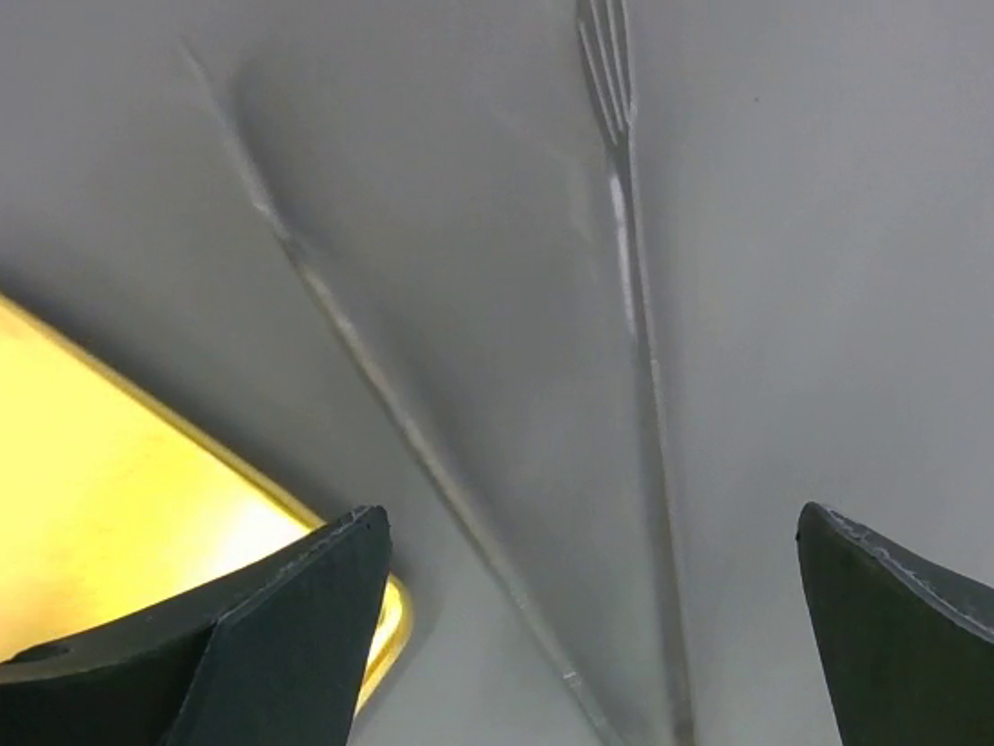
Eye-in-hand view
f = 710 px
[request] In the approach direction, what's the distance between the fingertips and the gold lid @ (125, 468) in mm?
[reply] 44
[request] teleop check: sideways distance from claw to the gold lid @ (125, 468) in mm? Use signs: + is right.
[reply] -140
